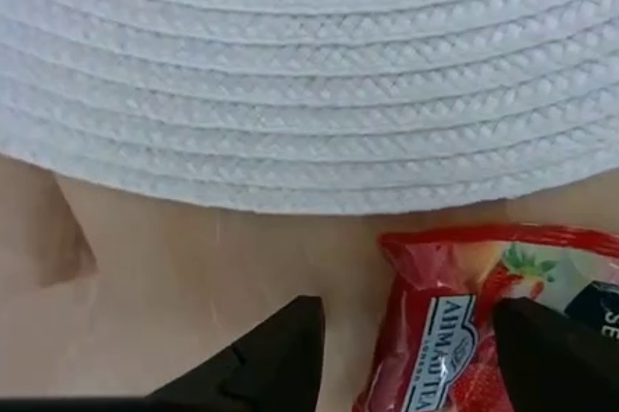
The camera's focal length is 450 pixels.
Input: how should u move the fingers to reach the red sachet seen at [476, 391] (side, height, depth)
Output: Head 1.4 cm right, 1.2 cm down and 1.6 cm back.
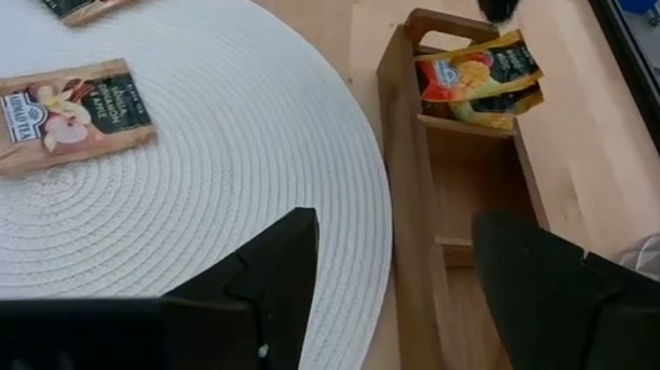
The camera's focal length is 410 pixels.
Input: how should u move the fingers to reach the tea sachet seen at [479, 77] (side, height, depth)
Output: Head 6.7 cm right, 0.7 cm up and 16.2 cm forward.
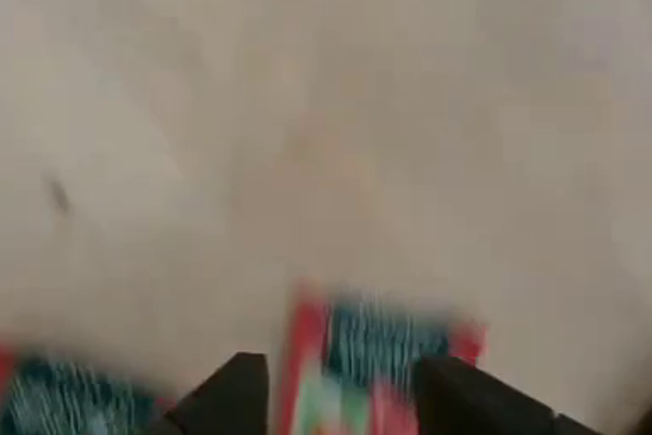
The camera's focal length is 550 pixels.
Input: how should u move the fingers to reach the red sachet (side, height, depth)
Output: Head 1.6 cm right, 4.4 cm down and 5.5 cm forward.
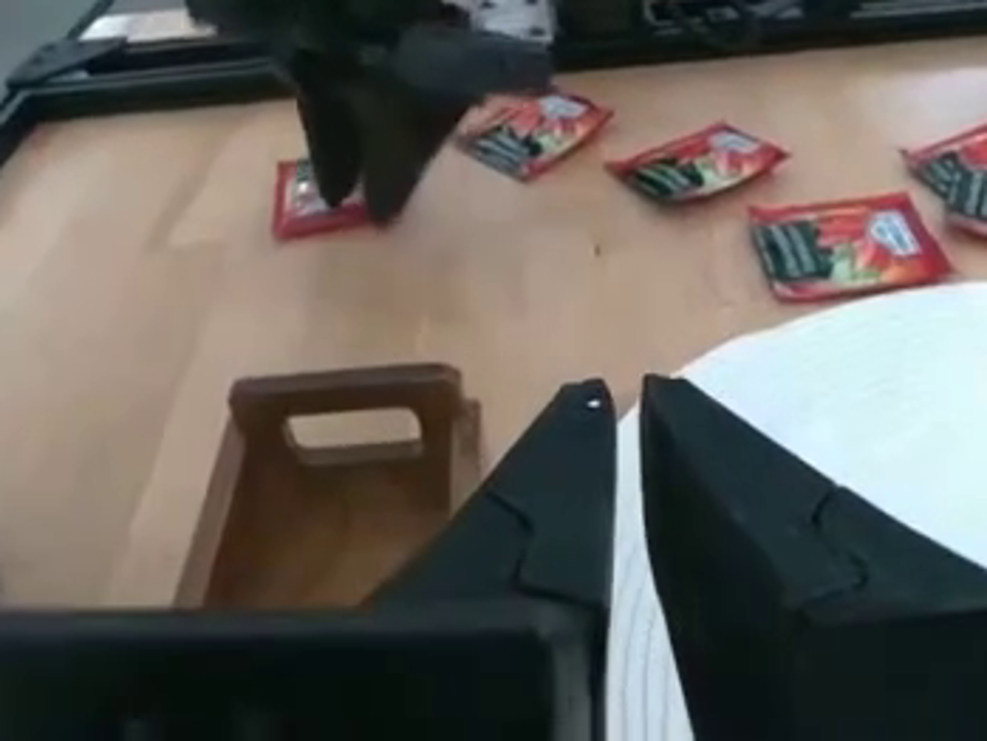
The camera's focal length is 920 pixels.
Input: how should u move the fingers to reach the tray seen at [349, 465] (side, height, depth)
Output: Head 7.1 cm left, 11.9 cm down and 16.4 cm forward.
